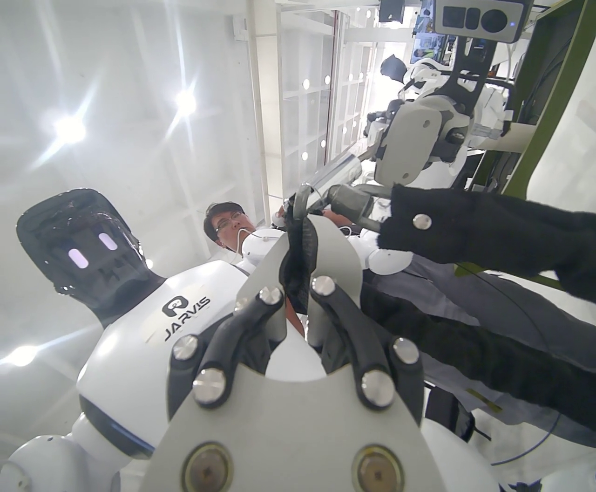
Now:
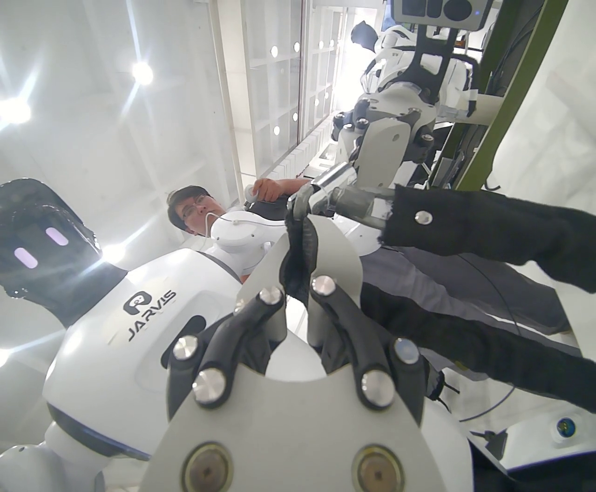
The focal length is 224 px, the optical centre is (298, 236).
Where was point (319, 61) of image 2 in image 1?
[348, 92]
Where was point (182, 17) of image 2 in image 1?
[224, 53]
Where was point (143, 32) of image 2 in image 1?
[189, 66]
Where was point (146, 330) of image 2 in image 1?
[182, 332]
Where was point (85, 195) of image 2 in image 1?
[125, 209]
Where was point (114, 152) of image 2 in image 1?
[155, 171]
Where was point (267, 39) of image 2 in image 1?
[299, 73]
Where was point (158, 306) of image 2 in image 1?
[193, 311]
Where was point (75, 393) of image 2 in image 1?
[109, 387]
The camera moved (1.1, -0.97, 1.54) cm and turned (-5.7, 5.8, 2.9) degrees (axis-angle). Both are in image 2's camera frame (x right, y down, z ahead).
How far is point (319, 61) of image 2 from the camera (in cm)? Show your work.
Same point in image 1: (348, 92)
Lens distortion: small
With the camera's turn undone = (348, 92) rotated by (5.7, -5.8, -2.9) degrees = (319, 59)
Disparity in y = 59 − 61 = -2 px, too small to triangulate
Estimated depth ≈ 584.6 cm
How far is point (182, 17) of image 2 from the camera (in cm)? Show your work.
Same point in image 1: (224, 53)
Lens distortion: too large to triangulate
Estimated depth ≈ 315.4 cm
